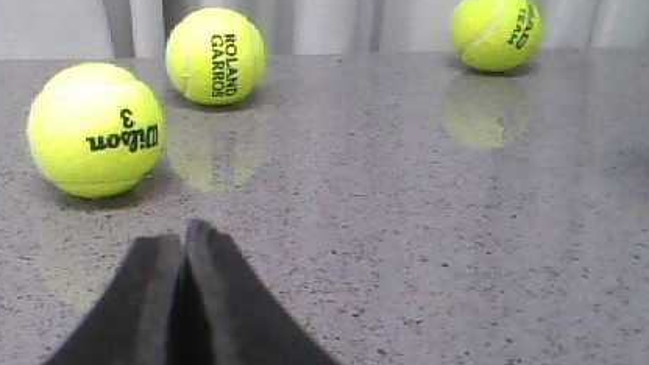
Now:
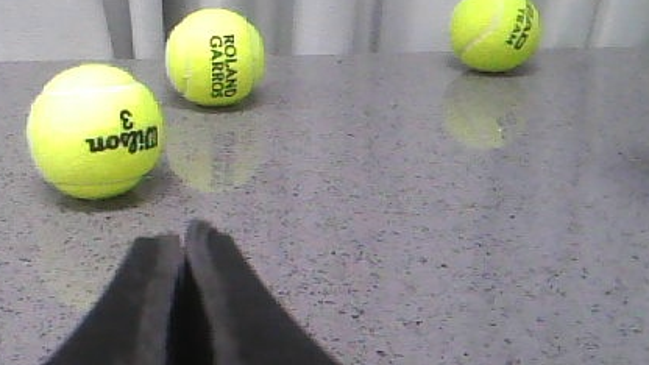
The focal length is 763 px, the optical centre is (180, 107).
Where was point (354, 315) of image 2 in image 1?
[355, 314]
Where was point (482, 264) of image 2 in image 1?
[483, 263]
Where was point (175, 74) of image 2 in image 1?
[176, 73]
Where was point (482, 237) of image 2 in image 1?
[483, 237]
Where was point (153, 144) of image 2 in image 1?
[154, 143]
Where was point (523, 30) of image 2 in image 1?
[524, 30]
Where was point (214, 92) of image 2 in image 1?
[215, 91]
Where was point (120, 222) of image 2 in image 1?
[121, 220]
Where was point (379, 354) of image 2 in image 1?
[380, 353]
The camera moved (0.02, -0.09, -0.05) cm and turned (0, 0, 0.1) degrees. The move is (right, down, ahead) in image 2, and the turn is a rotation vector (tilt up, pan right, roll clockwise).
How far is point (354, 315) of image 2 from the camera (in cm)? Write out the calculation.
Same point in image 1: (355, 314)
Lens distortion: small
Without the rotation = (355, 314) rotated by (0, 0, -0.1) degrees = (355, 314)
Disparity in x = 355 − 354 = 1 px, too small to triangulate
Depth ≈ 29.1 cm
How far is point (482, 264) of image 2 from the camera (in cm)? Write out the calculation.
Same point in image 1: (483, 263)
Lens distortion: small
Without the rotation = (483, 263) rotated by (0, 0, -0.1) degrees = (483, 262)
Disparity in y = 262 − 264 = -2 px, too small to triangulate
Depth ≈ 32.5 cm
